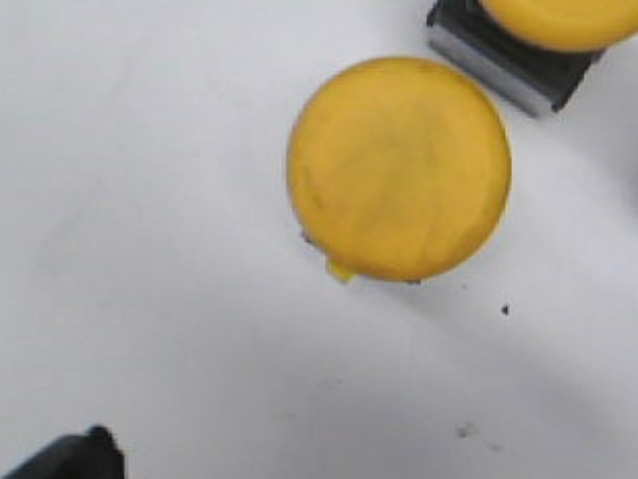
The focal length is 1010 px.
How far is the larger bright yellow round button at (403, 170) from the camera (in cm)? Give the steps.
Real size ≈ 3.7 cm
Opposite edges: (288, 170), (510, 170)
Apparent size = 510 - 288 = 222 px
Distance = focal length * real size / apparent size = 1010 * 3.7 / 222 = 16.8 cm
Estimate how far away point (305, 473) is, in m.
0.242
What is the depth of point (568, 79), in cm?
21.5
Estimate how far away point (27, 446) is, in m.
0.239
